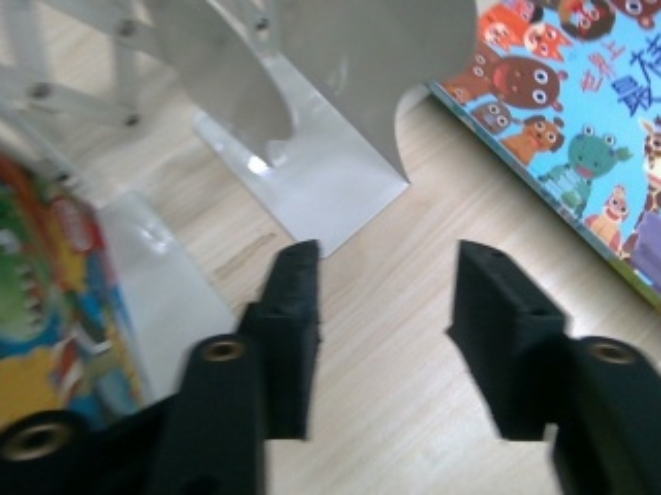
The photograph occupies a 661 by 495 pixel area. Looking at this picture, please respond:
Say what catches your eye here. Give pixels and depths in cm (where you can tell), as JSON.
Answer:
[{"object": "clear rack divider", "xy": [325, 176]}, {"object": "picture book", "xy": [655, 155], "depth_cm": 27.7}, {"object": "colourful book cover", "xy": [5, 310], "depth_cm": 17.8}]

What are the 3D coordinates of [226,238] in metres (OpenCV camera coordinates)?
(-0.067, -0.006, 0.296)

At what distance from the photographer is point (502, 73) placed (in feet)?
0.957

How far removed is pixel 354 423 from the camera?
0.881 feet

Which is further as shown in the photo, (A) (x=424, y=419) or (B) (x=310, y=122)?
(B) (x=310, y=122)

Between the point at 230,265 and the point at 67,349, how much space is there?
10.7cm

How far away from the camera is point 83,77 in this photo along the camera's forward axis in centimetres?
32.5

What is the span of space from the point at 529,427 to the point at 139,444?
64 millimetres

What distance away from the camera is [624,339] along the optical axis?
282 millimetres

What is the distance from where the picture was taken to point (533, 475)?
262 mm

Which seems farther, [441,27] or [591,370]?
[441,27]

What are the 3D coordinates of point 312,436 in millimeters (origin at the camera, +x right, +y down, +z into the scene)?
(-10, 113, 267)

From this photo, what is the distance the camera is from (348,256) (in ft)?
0.964

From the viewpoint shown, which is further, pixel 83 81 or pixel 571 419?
pixel 83 81

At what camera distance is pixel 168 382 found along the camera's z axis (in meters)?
0.273

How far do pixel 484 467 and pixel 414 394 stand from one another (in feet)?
0.192

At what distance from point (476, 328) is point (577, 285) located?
0.787 ft

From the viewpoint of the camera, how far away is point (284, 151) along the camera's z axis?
0.310 m
